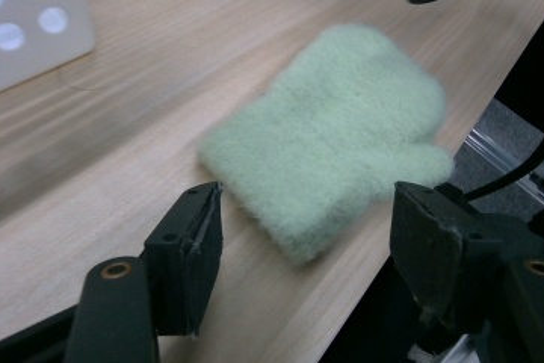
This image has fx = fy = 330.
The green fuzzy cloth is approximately 7.2 cm in width.
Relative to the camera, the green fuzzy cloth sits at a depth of 13.6 cm.
